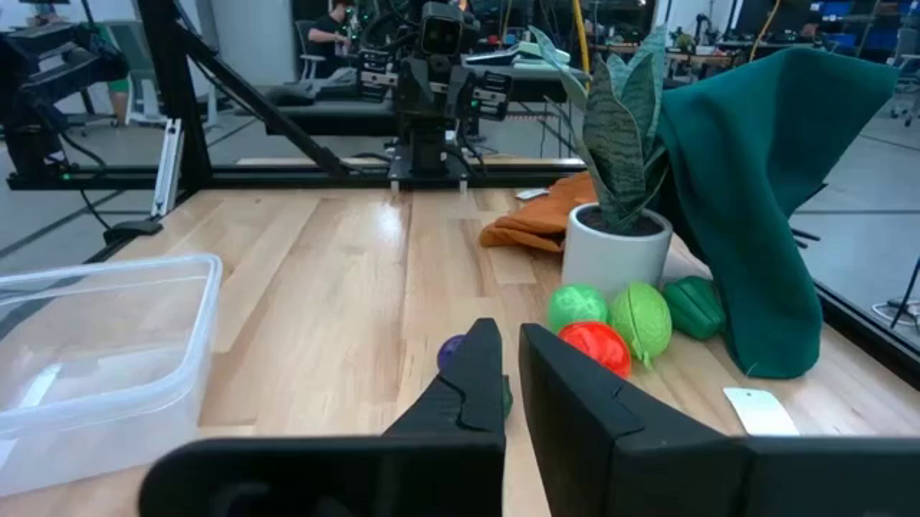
Question: Would the gripper have to move left or right to meet the red toy tomato near [590, 336]?
Answer: Right

Question: State the lateral offset of the white pot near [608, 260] with respect to the gripper tips.
Answer: Right 128 mm

Question: the depth at the white pot?
Answer: 421 mm

Question: Measured only along the gripper's pointing direction, how far away from the fingertips is the red toy tomato near [590, 336]?
Answer: 187 mm

